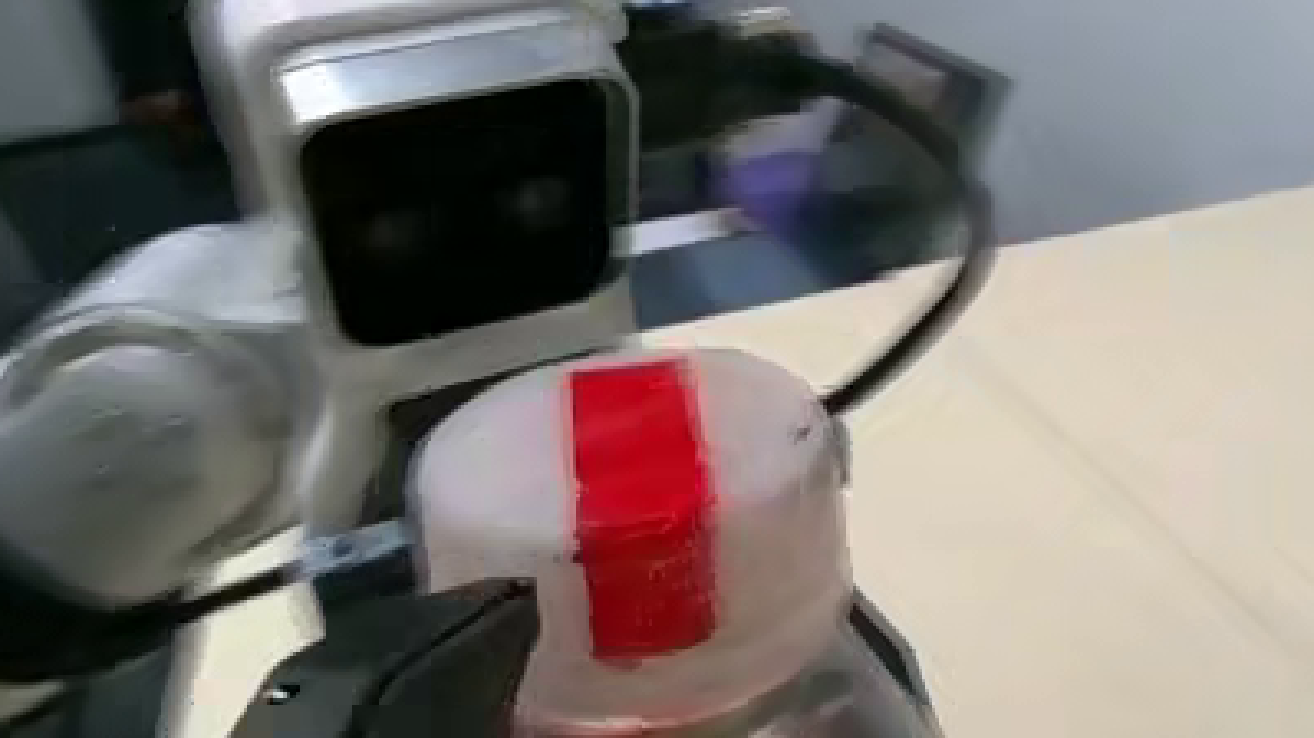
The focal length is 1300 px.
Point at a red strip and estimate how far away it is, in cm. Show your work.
Position in the image: (643, 485)
Endpoints: (579, 513), (714, 507)
Apparent size = √((714 - 579)² + (513 - 507)²) = 135 px
Actual size ≈ 1.2 cm
Distance from the camera = focal length · actual size / apparent size = 1300 · 1.2 / 135 = 11.6 cm
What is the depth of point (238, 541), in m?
0.259
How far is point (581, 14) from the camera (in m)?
0.162
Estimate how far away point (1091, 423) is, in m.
0.572
